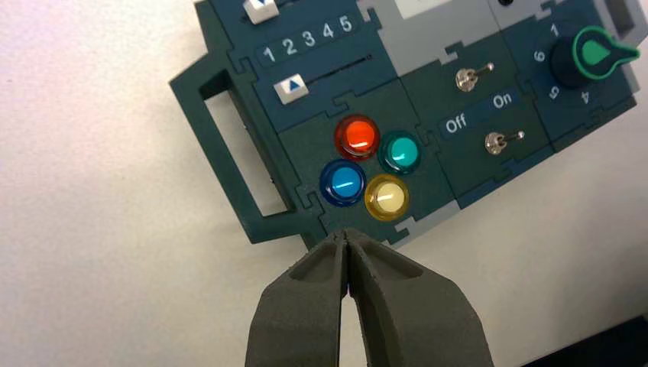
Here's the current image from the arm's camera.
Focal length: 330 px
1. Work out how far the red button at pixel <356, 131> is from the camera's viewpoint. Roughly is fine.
23 cm
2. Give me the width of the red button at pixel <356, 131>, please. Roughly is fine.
3 cm
